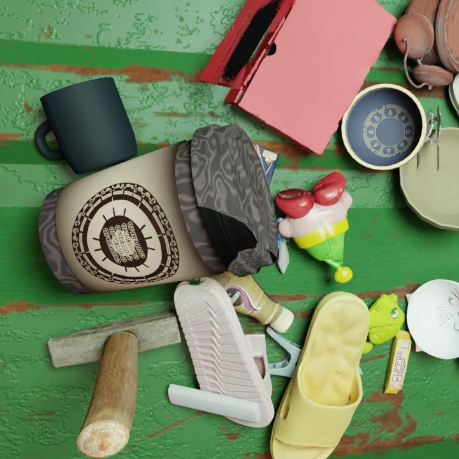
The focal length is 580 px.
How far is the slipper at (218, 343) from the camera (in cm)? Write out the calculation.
Edge pixels: (205, 277), (251, 426)
Real size across the view ≈ 20.7 cm
Apparent size = √((251 - 205)² + (426 - 277)²) = 156 px
Depth = focal length × real size / apparent size = 580 × 20.7 / 156 = 77.0 cm
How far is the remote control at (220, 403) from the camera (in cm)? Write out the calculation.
Edge pixels: (167, 392), (261, 414)
Real size across the view ≈ 12.7 cm
Apparent size = √((261 - 167)² + (414 - 392)²) = 97 px
Depth = focal length × real size / apparent size = 580 × 12.7 / 97 = 75.9 cm
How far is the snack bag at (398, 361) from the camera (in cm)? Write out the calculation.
Edge pixels: (405, 330), (390, 394)
Real size across the view ≈ 9.8 cm
Apparent size = √((405 - 390)² + (394 - 330)²) = 66 px
Depth = focal length × real size / apparent size = 580 × 9.8 / 66 = 86.1 cm
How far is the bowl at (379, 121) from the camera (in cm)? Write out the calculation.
Edge pixels: (340, 127), (428, 127)
Real size across the view ≈ 11.9 cm
Apparent size = 428 - 340 = 88 px
Depth = focal length × real size / apparent size = 580 × 11.9 / 88 = 78.4 cm
